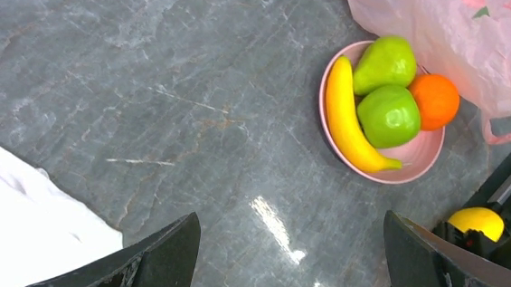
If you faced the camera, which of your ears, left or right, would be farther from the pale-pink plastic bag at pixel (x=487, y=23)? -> right
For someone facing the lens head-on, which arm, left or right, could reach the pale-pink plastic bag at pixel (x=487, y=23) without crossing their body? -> left
